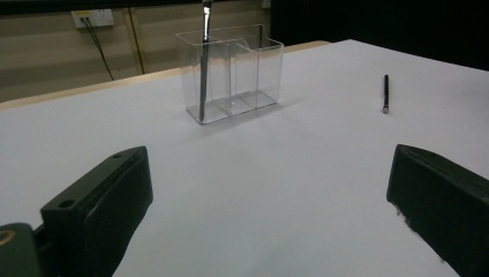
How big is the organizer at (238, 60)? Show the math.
Real size ≈ 13.1 cm
Opposite edges: (182, 80), (281, 67)
Size in the image = √((281 − 182)² + (80 − 67)²) = 100 px
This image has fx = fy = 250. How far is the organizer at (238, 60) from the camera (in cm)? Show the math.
Distance from the camera = focal length × real size ÷ size in the image = 250 × 13.1 ÷ 100 = 32.8 cm
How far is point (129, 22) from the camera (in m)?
1.320
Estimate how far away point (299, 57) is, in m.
0.561
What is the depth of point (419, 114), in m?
0.351
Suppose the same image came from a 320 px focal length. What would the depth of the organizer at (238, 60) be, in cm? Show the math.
Distance from the camera = focal length × real size ÷ size in the image = 320 × 13.1 ÷ 100 = 41.9 cm
